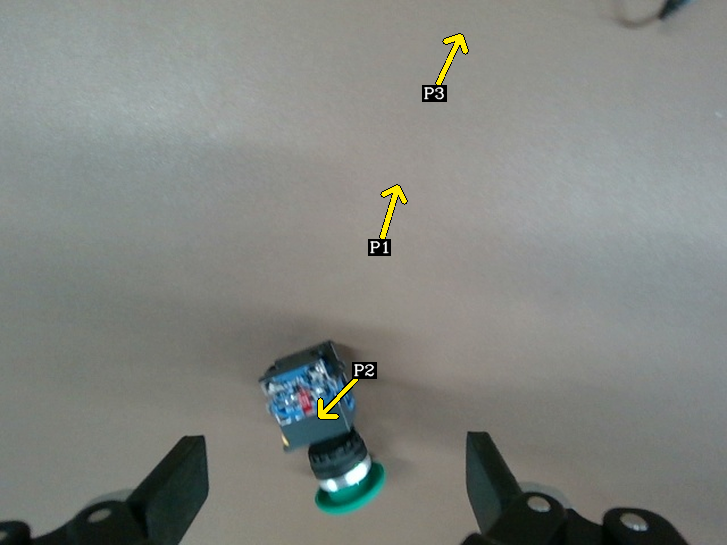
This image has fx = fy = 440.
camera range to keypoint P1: 8.3 inches.
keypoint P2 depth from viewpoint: 8.2 inches.
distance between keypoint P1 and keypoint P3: 2.9 inches.
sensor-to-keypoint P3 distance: 7.8 inches.
